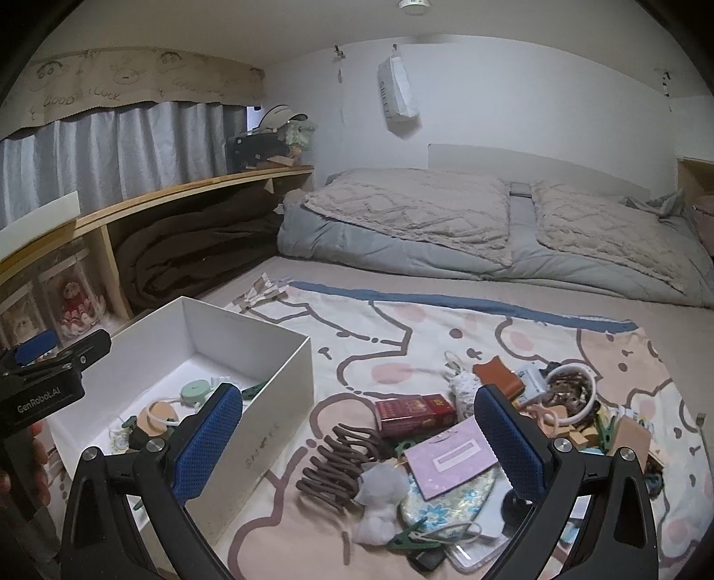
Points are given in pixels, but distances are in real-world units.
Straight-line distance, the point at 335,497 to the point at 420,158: 47.4 in.
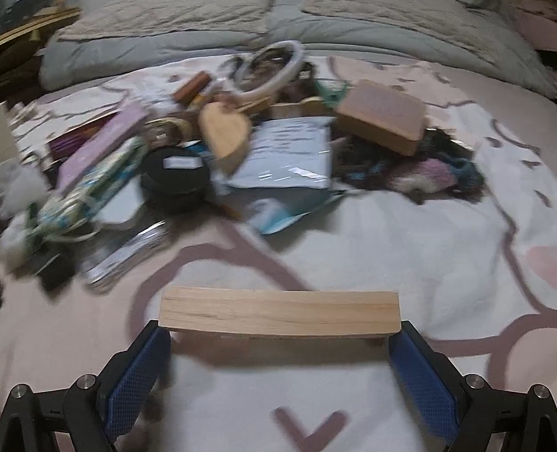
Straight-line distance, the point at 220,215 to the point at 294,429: 5.0 in.
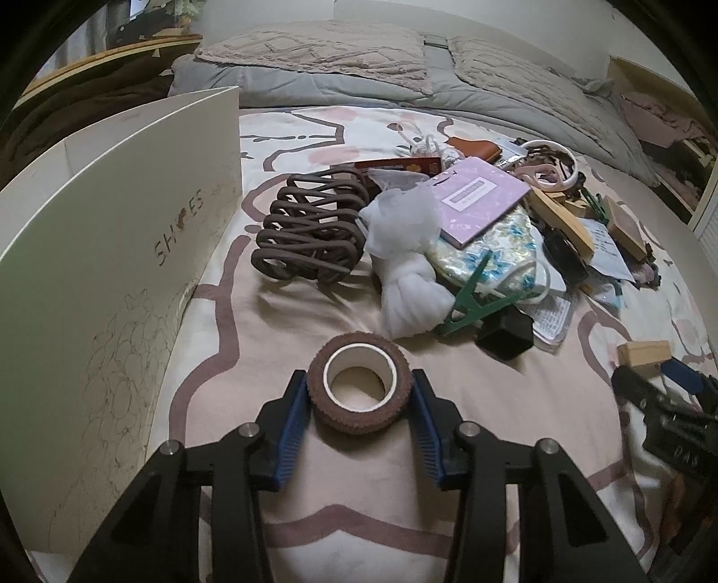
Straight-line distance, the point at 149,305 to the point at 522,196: 10.0 in.
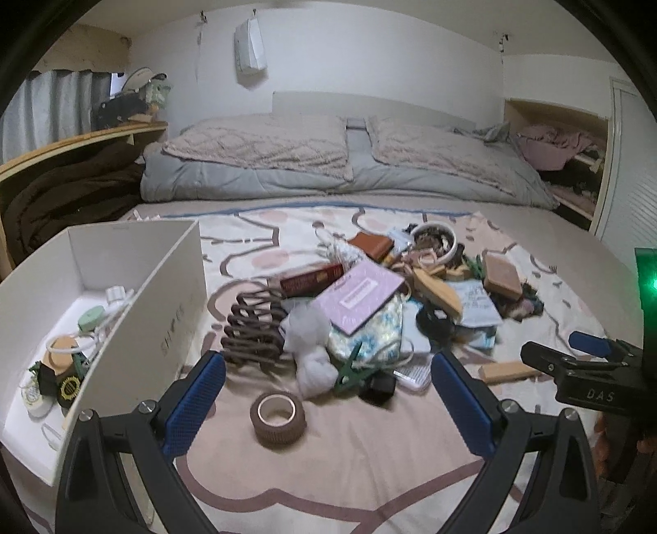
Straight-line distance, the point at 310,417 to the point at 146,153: 39.0 in.
